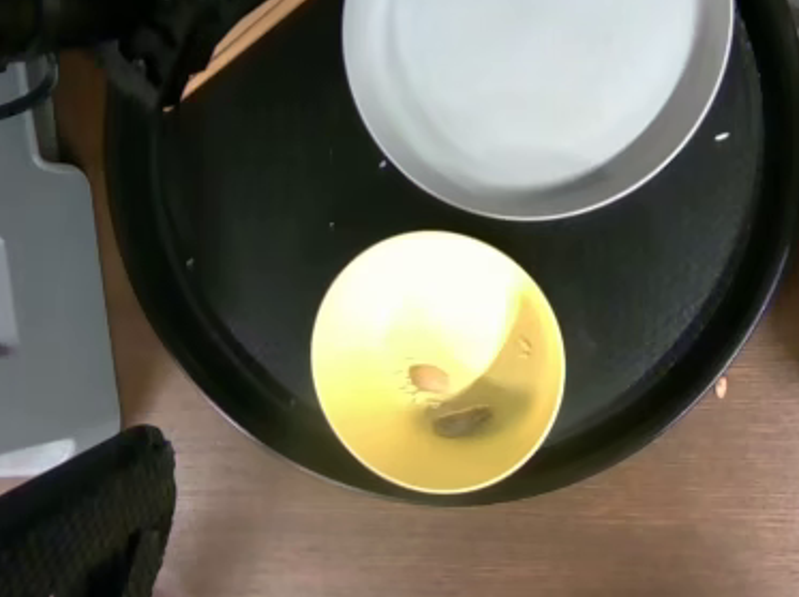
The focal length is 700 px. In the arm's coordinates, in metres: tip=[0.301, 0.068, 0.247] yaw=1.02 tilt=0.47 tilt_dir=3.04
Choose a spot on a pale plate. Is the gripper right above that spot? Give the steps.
Pale plate: at (540, 1)
Where the gripper would land: (614, 279)
Error right in the picture: about -0.036 m
Error up in the picture: about 0.140 m
Picture right, in the arm's axes = (cos(yaw), sin(yaw)) = (cos(1.02), sin(1.02)) = (0.523, 0.852)
Picture up, in the arm's axes = (-sin(yaw), cos(yaw)) = (-0.852, 0.523)
Move = error right * picture right + error up * picture up = -0.036 * (0.523, 0.852) + 0.140 * (-0.852, 0.523) = (-0.138, 0.043) m
Goal = tip + move = (0.301, 0.068) + (-0.138, 0.043) = (0.163, 0.111) m
Distance to move = sqrt((-0.138)^2 + 0.043^2) = 0.145 m
Lined up (within 0.02 m)? 0.145 >= 0.02, so no
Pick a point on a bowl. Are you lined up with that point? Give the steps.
Bowl: at (435, 343)
Where the gripper would land: (614, 279)
Error right in the picture: about -0.085 m
Error up in the picture: about -0.031 m
Picture right, in the arm's axes = (cos(yaw), sin(yaw)) = (cos(1.02), sin(1.02)) = (0.523, 0.852)
Picture up, in the arm's axes = (-sin(yaw), cos(yaw)) = (-0.852, 0.523)
Move = error right * picture right + error up * picture up = -0.085 * (0.523, 0.852) + (-0.031) * (-0.852, 0.523) = (-0.018, -0.089) m
Goal = tip + move = (0.301, 0.068) + (-0.018, -0.089) = (0.283, -0.021) m
Distance to move = sqrt((-0.018)^2 + (-0.089)^2) = 0.091 m
Lined up (within 0.02 m)? 0.091 >= 0.02, so no
